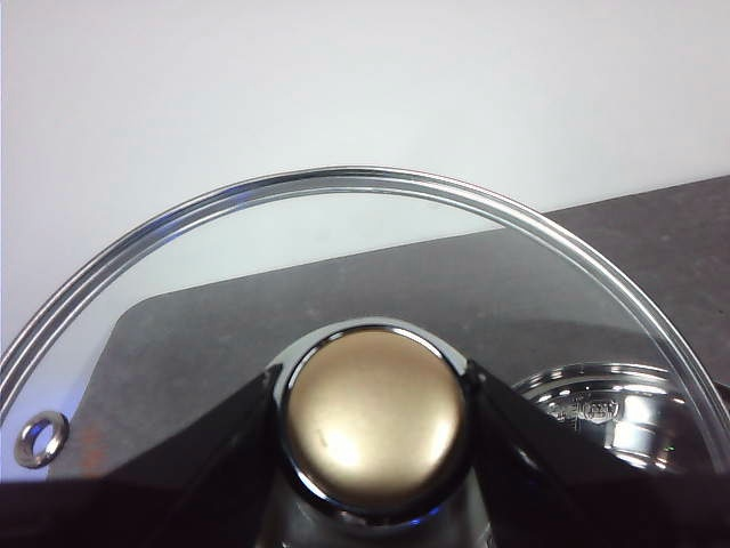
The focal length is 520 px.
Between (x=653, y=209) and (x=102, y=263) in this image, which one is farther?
(x=653, y=209)

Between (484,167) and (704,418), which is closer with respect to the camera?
(704,418)

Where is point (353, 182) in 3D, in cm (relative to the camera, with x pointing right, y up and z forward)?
(-0.8, 3.6, 20.3)

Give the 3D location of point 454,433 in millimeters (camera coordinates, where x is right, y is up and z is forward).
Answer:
(15, -30, 99)

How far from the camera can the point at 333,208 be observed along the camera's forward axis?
82.0 centimetres

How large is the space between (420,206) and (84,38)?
51.3cm

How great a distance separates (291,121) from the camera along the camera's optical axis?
73.8cm

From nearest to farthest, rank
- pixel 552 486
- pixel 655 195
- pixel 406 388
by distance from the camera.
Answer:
pixel 552 486
pixel 406 388
pixel 655 195

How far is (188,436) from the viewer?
3.65 inches

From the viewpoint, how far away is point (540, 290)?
2.370 ft

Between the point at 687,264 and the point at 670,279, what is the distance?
0.141 feet

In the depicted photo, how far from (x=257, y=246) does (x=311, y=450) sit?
76.7cm

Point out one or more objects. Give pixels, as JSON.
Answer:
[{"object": "glass lid", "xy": [342, 250]}]

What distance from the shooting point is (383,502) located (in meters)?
0.093

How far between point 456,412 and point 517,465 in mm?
14

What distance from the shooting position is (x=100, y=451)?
2.018ft

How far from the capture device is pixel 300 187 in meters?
0.201

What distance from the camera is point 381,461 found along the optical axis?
9.6 cm
